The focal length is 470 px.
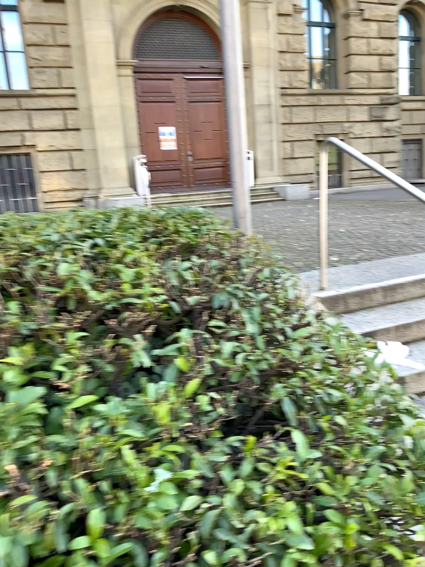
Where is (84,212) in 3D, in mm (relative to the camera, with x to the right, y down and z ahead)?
(-657, -333, 2418)

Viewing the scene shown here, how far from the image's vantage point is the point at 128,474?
116 cm

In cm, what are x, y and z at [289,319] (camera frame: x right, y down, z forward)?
(29, 16, 176)

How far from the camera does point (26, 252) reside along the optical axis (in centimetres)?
187

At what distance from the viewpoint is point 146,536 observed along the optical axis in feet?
3.59

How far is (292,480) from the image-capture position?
46.4 inches

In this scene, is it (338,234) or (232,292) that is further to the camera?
(338,234)

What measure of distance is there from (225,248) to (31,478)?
4.04 feet

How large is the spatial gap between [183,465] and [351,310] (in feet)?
6.92

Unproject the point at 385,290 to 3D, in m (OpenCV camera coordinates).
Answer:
(1.17, 0.09, 3.15)

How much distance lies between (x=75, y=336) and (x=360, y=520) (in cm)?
96

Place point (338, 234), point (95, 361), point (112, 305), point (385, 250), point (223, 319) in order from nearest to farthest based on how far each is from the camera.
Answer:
point (95, 361), point (112, 305), point (223, 319), point (385, 250), point (338, 234)

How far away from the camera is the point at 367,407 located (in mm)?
1390

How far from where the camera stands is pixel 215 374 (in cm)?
147

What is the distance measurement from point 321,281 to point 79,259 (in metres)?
1.79

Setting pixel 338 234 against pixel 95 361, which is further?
pixel 338 234

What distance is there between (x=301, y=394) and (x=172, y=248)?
915 mm

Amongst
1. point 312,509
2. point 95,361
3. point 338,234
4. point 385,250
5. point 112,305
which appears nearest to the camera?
point 312,509

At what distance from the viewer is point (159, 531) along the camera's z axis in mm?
1061

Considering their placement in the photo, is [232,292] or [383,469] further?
[232,292]

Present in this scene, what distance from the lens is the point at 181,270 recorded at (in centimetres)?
190

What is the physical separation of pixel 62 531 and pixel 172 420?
377mm

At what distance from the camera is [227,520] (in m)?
1.10
